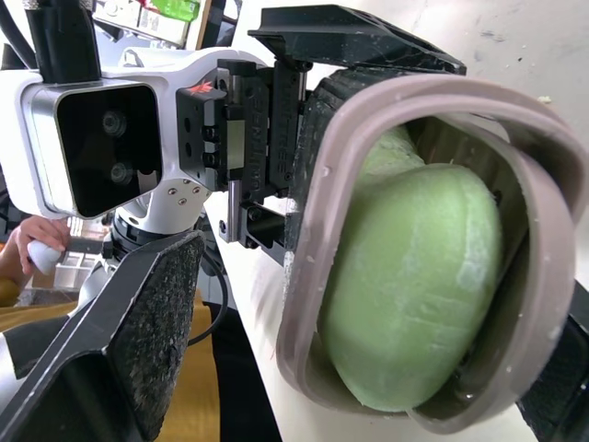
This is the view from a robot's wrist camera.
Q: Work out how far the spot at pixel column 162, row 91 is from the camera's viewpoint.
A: Approximately 0.131 metres.
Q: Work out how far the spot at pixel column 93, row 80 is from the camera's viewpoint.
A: Approximately 0.113 metres.
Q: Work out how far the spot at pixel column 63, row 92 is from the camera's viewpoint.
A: Approximately 0.096 metres.
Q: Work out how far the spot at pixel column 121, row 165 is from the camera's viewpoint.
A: Approximately 0.119 metres.
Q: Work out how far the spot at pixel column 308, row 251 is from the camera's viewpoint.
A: Approximately 0.061 metres.
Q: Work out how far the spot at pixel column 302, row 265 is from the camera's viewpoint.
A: Approximately 0.062 metres.
